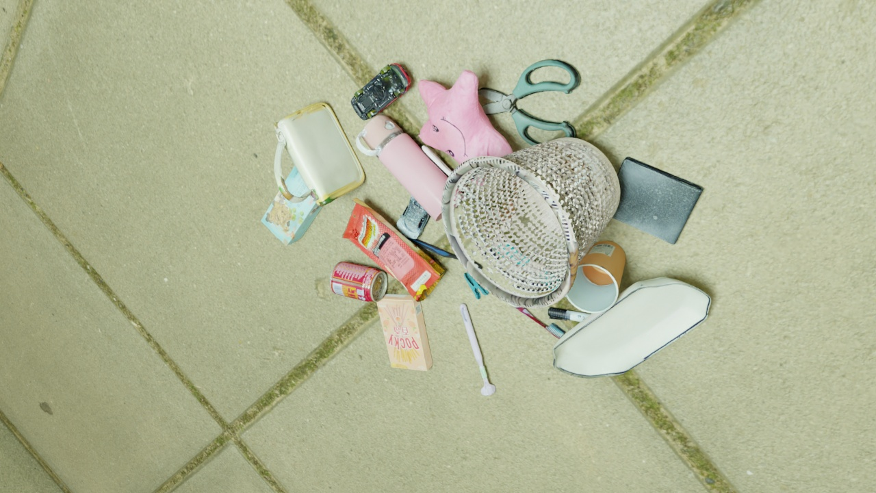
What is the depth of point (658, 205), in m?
0.92
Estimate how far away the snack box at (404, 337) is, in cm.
123.3
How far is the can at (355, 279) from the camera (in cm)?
120.8
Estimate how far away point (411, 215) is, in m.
1.10
